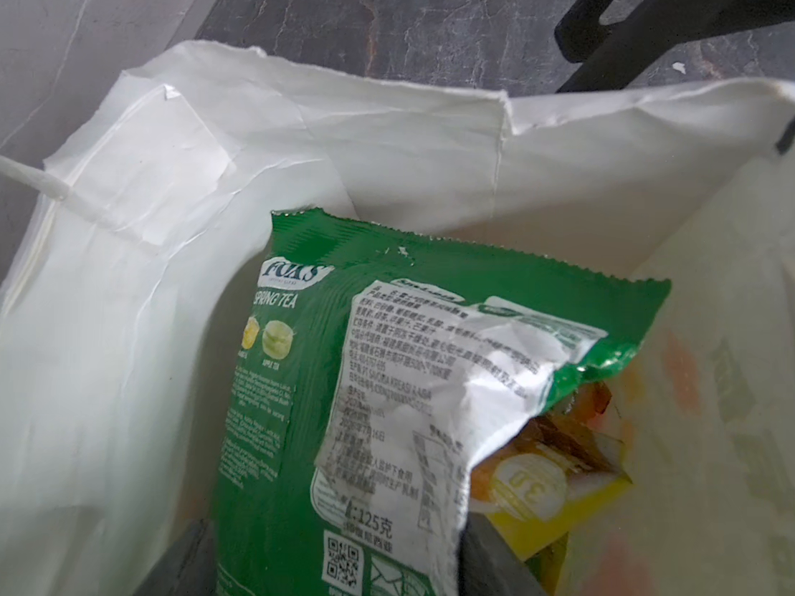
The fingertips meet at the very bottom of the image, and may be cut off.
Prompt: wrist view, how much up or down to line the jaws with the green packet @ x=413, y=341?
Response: Up 1.3 in.

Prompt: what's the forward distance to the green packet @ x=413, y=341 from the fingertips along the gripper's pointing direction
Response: 0.8 in.

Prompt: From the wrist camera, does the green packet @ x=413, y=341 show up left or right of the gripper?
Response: Right.

